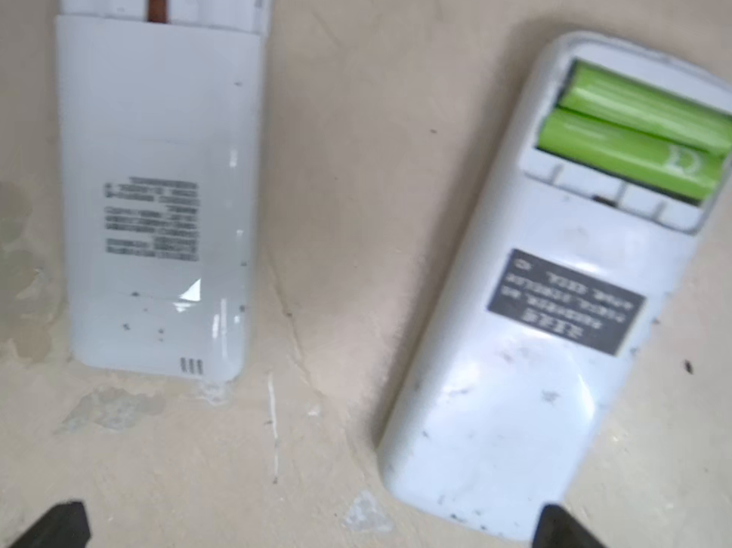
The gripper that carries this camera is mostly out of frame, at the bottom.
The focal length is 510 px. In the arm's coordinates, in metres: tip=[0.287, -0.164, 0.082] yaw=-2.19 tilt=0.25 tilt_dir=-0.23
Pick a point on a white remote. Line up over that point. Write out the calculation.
White remote: pixel (157, 183)
Going straight down, the gripper lands at: (322, 361)
Error right in the image ~ -0.044 m
Error up in the image ~ 0.055 m
Image right, in the arm's axes = (cos(yaw), sin(yaw)) = (cos(-2.19), sin(-2.19)) = (-0.580, -0.814)
Image up, in the arm's axes = (-sin(yaw), cos(yaw)) = (0.814, -0.580)
Move = error right * image right + error up * image up = -0.044 * (-0.580, -0.814) + 0.055 * (0.814, -0.580) = (0.070, 0.004) m
New position = tip + move = (0.287, -0.164) + (0.070, 0.004) = (0.357, -0.160) m
Length of the move = sqrt(0.070**2 + 0.004**2) = 0.070 m
Already lined up (within 0.02 m)? 0.070 >= 0.02, so no
